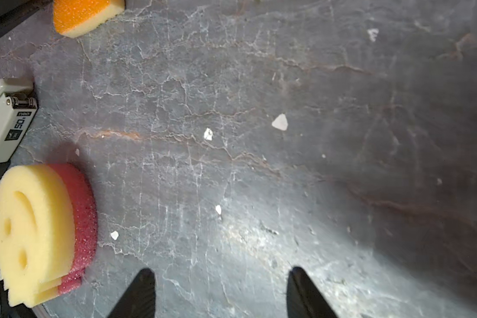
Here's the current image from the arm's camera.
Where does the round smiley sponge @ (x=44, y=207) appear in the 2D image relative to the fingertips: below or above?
The round smiley sponge @ (x=44, y=207) appears above the fingertips in the 2D image.
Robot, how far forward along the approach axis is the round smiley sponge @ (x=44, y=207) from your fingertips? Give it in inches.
I'd say 4.2 in.
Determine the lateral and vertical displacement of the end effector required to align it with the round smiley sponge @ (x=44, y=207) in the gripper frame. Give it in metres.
To center the round smiley sponge @ (x=44, y=207) on the tool axis, the gripper moves 0.130 m to the left and 0.064 m down.
